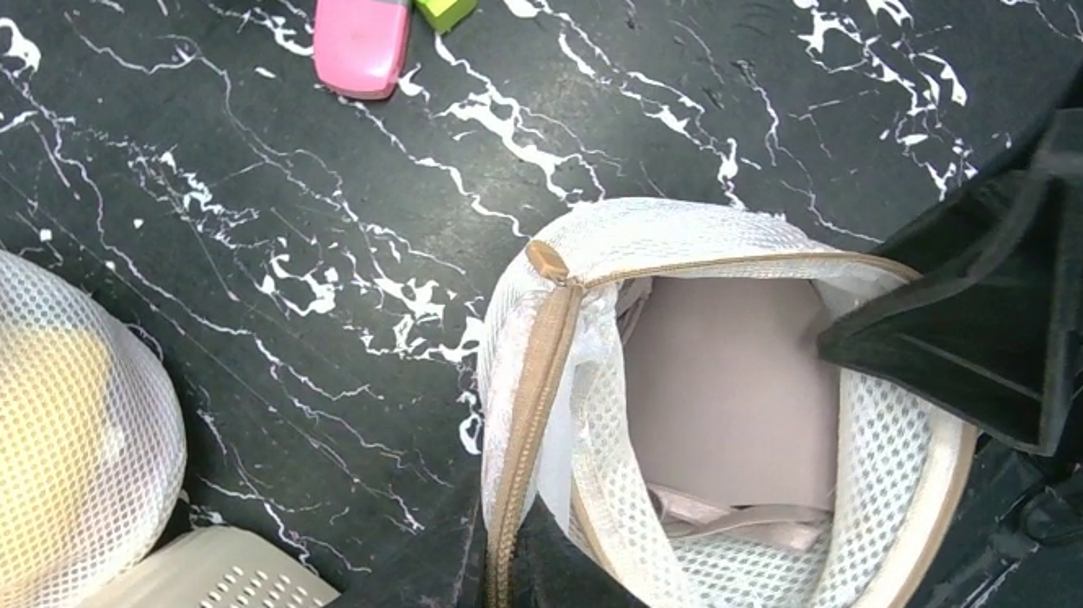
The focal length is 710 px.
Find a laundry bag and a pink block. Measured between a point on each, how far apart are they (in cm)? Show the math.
Laundry bag: pixel (10, 440), depth ≈ 28.4 cm
Pink block: pixel (361, 25), depth ≈ 33.7 cm
Gap across the image ≈ 23.6 cm
Depth gap = 33.7 - 28.4 = 5.3 cm
Distance = √(gap across the image² + depth gap²) = √(23.6² + 5.3²) = 24.2 cm
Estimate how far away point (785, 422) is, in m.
0.267
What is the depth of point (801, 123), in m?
0.371
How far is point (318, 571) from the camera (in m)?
0.392
